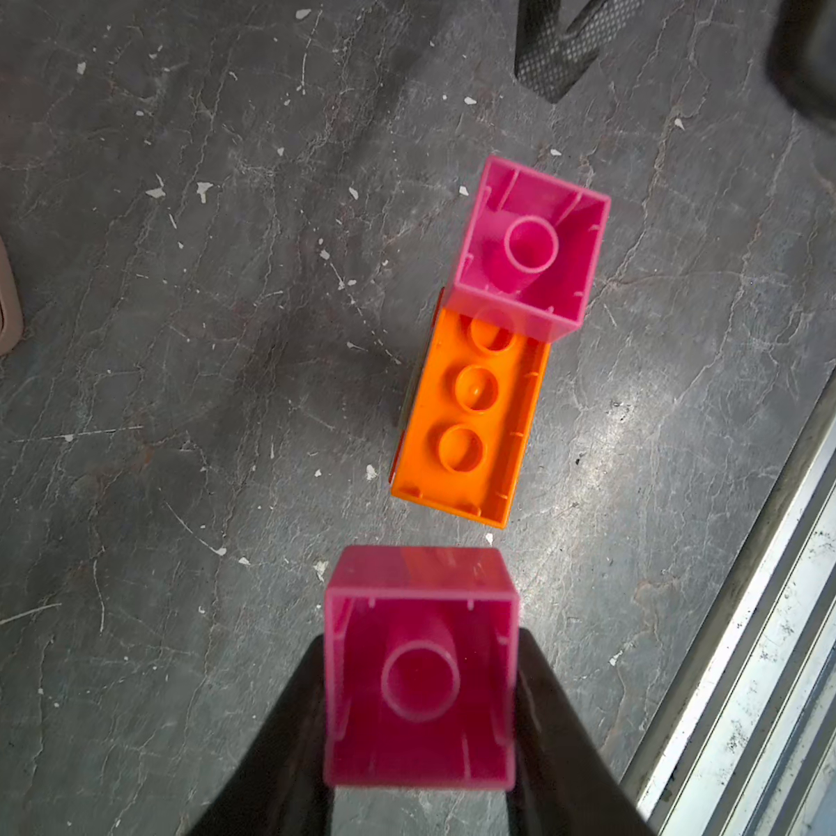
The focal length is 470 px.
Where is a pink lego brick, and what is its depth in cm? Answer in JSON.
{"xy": [419, 607], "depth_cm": 7.8}
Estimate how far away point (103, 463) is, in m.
0.23
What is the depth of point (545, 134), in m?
0.27
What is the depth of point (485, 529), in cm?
24.8
